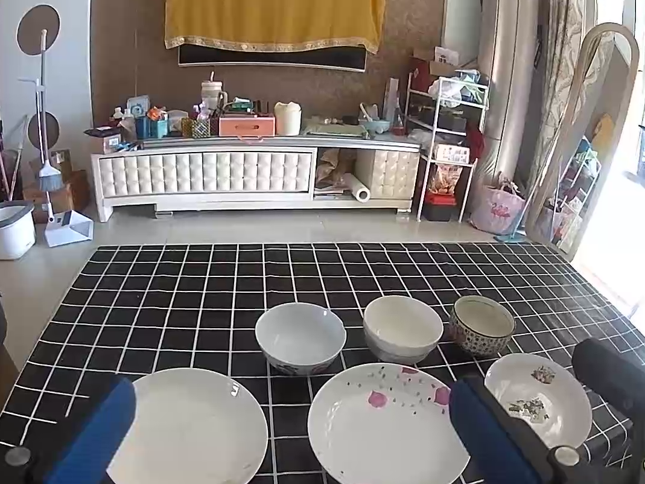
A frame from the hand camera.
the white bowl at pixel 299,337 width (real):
108 mm
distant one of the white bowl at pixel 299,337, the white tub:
The white tub
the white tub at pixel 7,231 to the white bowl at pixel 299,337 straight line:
1554 mm
